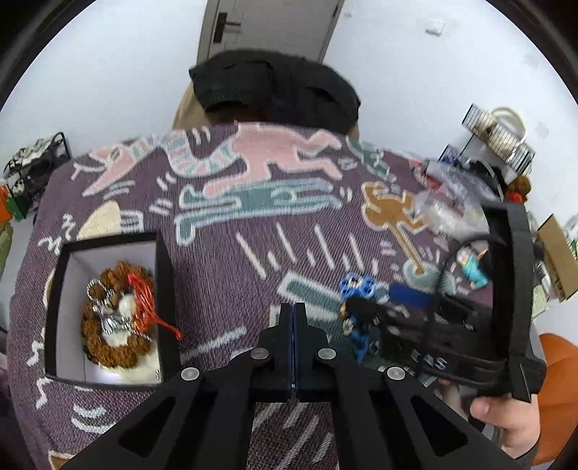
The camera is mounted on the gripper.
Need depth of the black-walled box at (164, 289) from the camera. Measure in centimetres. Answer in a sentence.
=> The black-walled box at (164, 289) appears at a camera distance of 14.5 cm.
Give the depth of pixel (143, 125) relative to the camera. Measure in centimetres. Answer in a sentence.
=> The camera sees pixel (143, 125) at a depth of 109.7 cm.
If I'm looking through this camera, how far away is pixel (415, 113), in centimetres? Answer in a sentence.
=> Relative to the camera, pixel (415, 113) sits at a depth of 76.3 cm.
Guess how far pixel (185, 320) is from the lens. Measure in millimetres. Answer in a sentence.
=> Seen from the camera, pixel (185, 320) lies at a depth of 171 mm.
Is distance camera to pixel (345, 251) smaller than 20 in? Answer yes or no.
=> yes
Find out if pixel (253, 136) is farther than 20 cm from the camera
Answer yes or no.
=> yes
